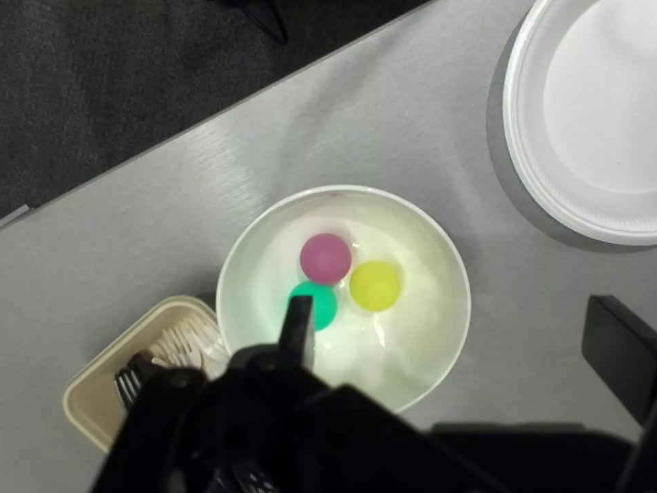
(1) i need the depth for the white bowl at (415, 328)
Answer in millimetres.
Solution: 402 millimetres
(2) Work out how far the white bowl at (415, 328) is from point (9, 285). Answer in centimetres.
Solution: 34.4 centimetres
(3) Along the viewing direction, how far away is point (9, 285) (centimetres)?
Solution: 43.8 centimetres
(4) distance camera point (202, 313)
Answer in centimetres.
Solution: 38.4 centimetres
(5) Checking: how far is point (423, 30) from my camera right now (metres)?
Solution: 0.371 metres
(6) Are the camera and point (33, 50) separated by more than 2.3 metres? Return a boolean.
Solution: False
